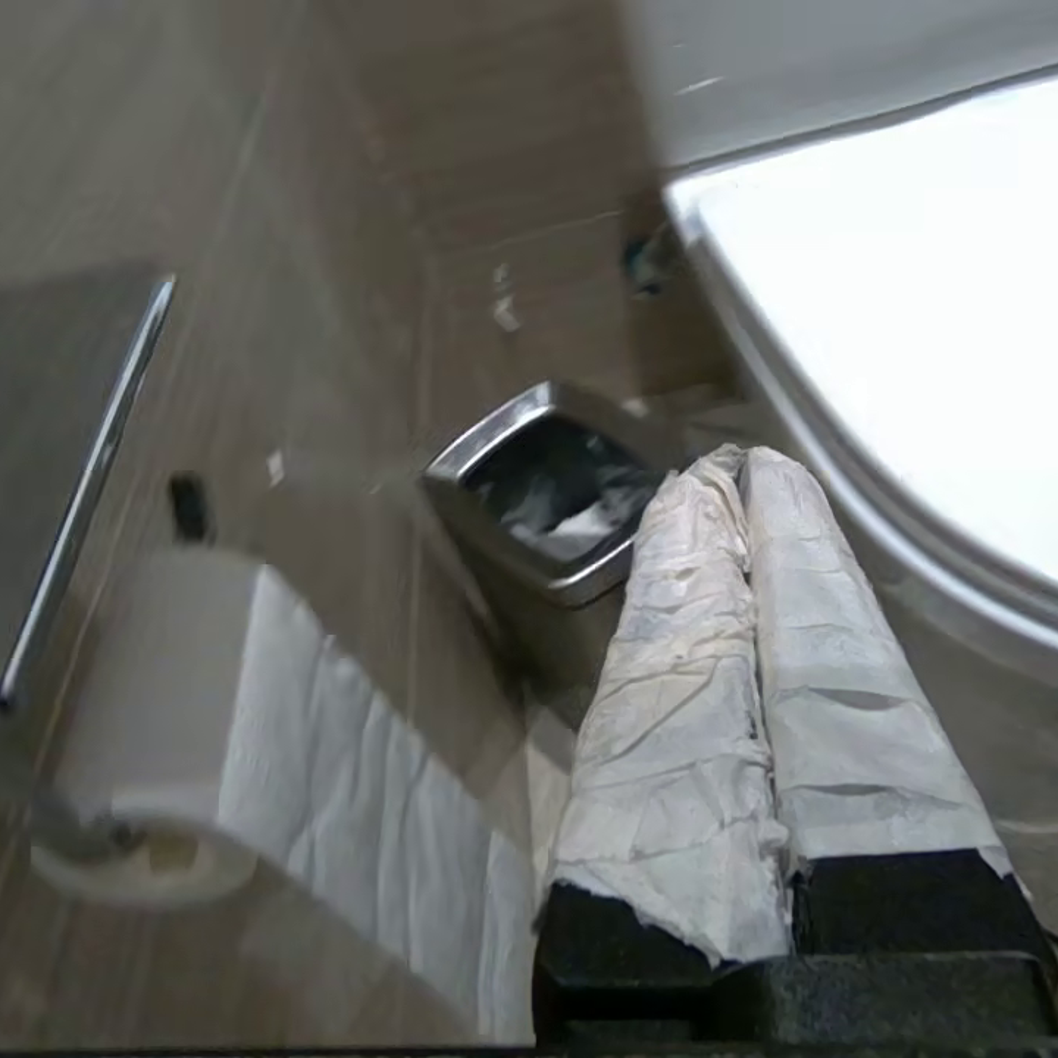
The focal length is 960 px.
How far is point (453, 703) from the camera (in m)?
0.756
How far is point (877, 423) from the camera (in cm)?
52.7
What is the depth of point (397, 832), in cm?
37.7
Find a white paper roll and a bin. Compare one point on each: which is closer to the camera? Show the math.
White paper roll: at (181, 766), depth ≈ 26.7 cm
Bin: at (573, 450), depth ≈ 85.8 cm
Comparison: 26.7 < 85.8
Closer to the camera: white paper roll
